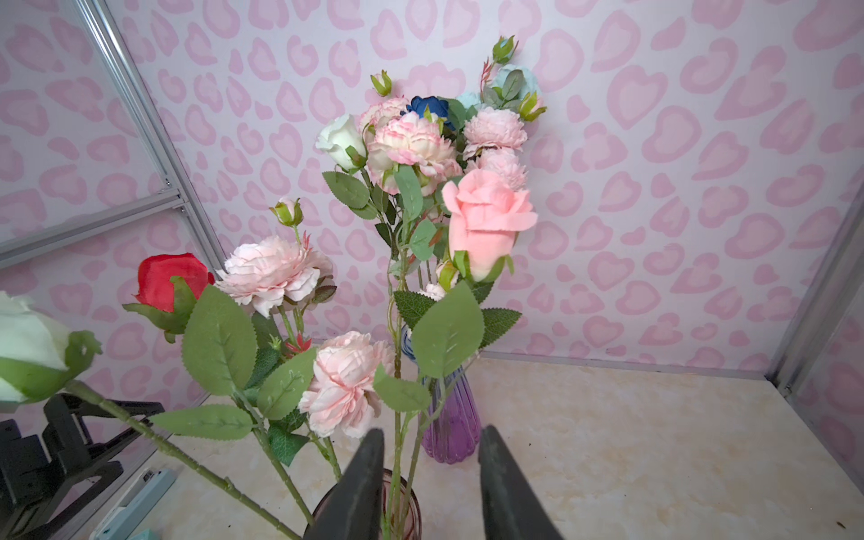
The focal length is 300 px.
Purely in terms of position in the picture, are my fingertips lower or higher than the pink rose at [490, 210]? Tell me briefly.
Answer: The fingertips are lower in the picture.
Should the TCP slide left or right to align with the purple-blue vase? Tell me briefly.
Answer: Right for the purple-blue vase.
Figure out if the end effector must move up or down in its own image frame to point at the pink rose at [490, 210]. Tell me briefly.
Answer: Go up.
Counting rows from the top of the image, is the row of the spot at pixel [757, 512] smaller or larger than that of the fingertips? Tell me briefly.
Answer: The row number is larger for the spot at pixel [757, 512].
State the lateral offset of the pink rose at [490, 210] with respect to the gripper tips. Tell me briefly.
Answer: Close to 3.5 cm right.
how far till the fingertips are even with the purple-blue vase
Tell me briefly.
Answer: 24.5 cm.
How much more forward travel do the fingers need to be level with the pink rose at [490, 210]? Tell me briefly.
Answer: It's 9.6 cm.
